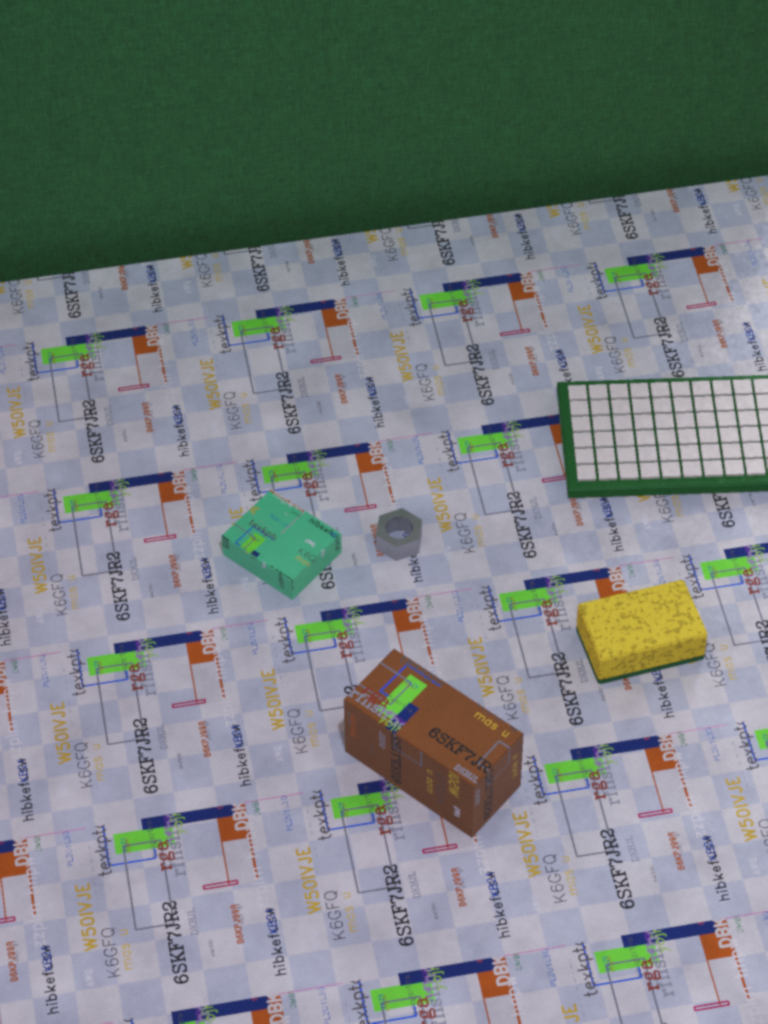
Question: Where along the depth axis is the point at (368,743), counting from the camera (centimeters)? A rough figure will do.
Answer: The point at (368,743) sits 231 cm from the camera.

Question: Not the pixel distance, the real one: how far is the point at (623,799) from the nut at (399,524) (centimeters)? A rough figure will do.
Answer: The real-world distance between the point at (623,799) and the nut at (399,524) is approximately 34 cm.

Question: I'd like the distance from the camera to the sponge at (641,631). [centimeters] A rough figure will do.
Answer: From where the picture was taken, the sponge at (641,631) is about 238 cm away.

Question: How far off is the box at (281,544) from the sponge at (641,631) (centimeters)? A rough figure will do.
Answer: Taking depth into account, the sponge at (641,631) and the box at (281,544) are 32 cm apart.

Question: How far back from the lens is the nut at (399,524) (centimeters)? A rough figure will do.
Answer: From the viewpoint of this photo, the nut at (399,524) is 249 cm away.

